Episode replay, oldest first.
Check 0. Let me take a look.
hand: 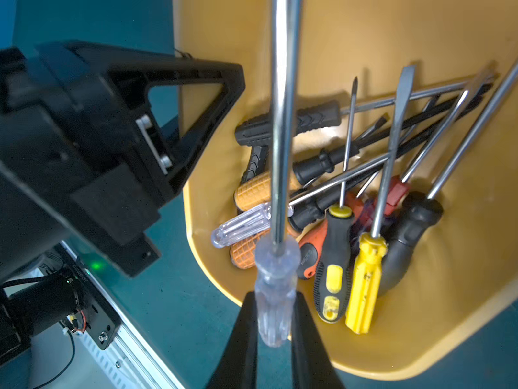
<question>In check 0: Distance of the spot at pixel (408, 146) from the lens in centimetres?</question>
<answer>12.7 cm</answer>
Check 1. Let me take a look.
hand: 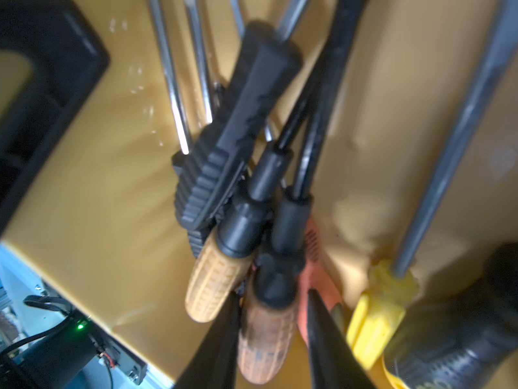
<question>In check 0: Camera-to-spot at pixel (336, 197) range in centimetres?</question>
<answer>14.5 cm</answer>
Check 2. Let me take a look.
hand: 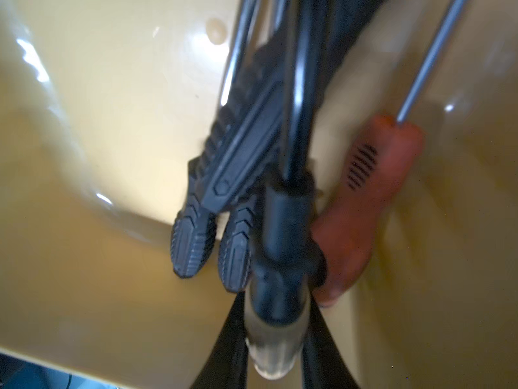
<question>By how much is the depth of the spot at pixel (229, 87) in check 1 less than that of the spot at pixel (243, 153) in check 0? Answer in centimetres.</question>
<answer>11.0 cm</answer>
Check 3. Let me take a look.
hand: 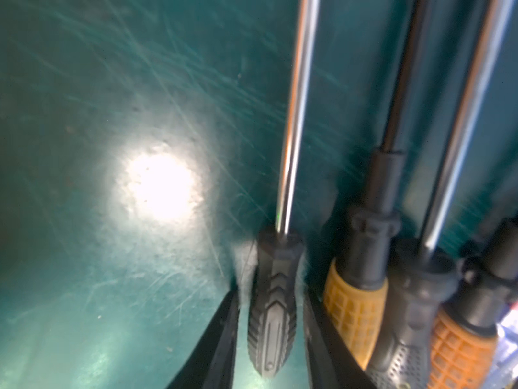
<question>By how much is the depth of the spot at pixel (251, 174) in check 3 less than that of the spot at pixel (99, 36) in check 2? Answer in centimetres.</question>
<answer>2.9 cm</answer>
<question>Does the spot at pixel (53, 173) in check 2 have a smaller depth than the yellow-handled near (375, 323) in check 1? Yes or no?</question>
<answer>no</answer>
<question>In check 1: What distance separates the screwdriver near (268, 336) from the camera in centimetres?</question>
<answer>8.3 cm</answer>
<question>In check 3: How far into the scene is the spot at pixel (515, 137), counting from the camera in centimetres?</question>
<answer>6.6 cm</answer>
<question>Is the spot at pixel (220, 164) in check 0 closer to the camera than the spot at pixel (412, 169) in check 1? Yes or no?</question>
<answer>no</answer>
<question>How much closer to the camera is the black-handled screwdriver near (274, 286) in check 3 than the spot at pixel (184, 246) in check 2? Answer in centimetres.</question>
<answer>4.0 cm</answer>
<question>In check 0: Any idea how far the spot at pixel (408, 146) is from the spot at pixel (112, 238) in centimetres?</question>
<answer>15.5 cm</answer>
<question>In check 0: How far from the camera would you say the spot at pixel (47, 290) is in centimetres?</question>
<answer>32.3 cm</answer>
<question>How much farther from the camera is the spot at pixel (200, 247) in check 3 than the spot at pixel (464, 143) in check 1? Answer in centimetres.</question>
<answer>2.4 cm</answer>
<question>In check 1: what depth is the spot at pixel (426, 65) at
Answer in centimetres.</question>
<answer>6.0 cm</answer>
